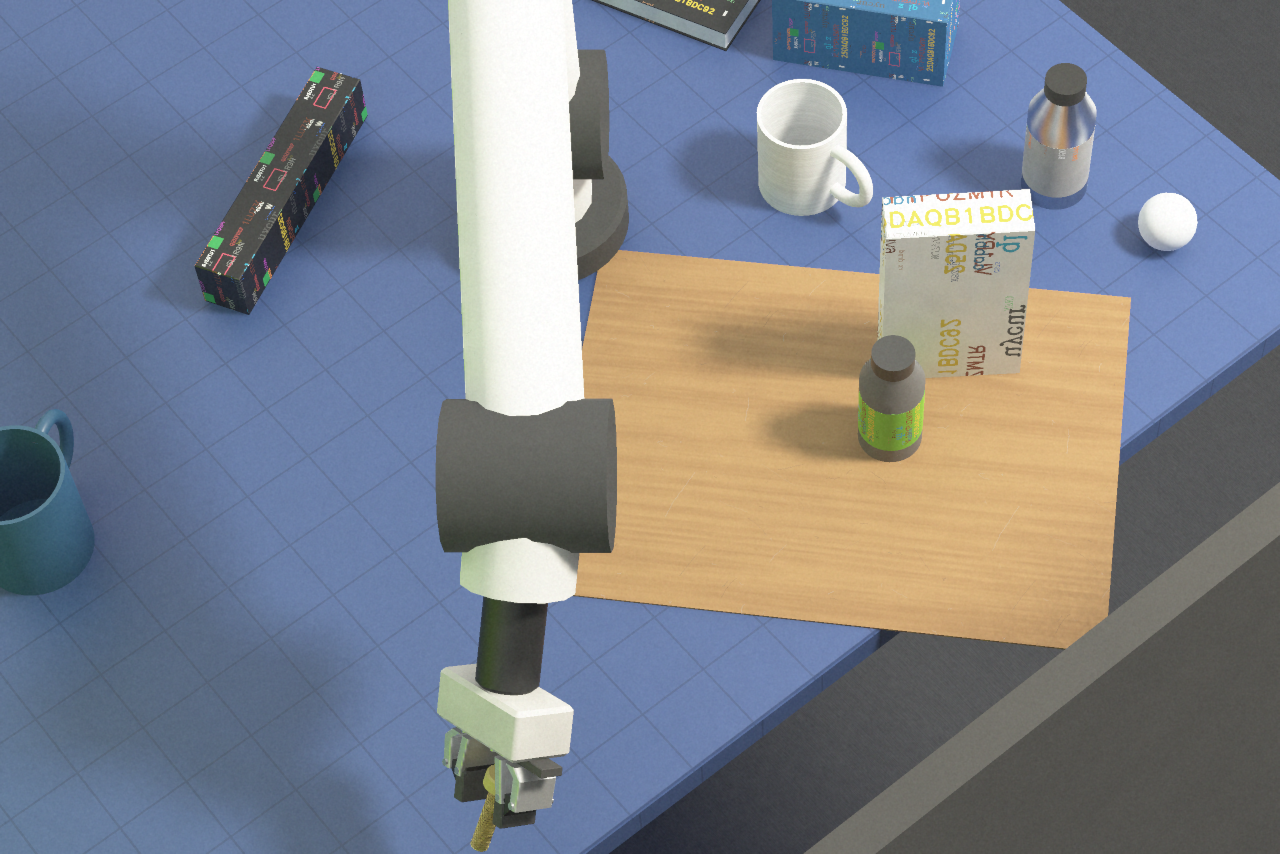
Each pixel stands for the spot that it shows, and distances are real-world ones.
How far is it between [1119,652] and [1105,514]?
2.341 feet

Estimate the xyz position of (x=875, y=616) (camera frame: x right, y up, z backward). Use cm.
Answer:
(16.1, -13.0, -193.1)

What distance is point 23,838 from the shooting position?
1874 millimetres

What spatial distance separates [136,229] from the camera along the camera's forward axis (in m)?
2.15

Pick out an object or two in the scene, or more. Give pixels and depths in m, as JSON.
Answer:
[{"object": "box", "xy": [281, 191], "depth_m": 2.105}, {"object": "mug", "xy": [806, 150], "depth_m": 2.059}]

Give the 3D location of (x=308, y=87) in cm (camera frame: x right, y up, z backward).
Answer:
(-25.4, 26.0, -215.9)

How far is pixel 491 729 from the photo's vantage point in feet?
5.65

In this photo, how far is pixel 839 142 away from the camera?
207.3 centimetres

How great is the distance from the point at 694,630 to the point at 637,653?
0.04 metres

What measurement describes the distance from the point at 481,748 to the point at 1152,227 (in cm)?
65.7

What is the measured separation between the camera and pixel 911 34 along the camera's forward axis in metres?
2.14

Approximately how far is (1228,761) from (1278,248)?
2.240 feet

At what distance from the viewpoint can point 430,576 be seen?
1969 millimetres

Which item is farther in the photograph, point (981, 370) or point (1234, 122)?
point (1234, 122)

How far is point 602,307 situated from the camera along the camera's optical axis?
6.842 ft

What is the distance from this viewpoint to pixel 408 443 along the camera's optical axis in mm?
2030

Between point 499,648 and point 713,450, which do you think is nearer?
point 499,648

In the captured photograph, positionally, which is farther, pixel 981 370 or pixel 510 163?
pixel 981 370
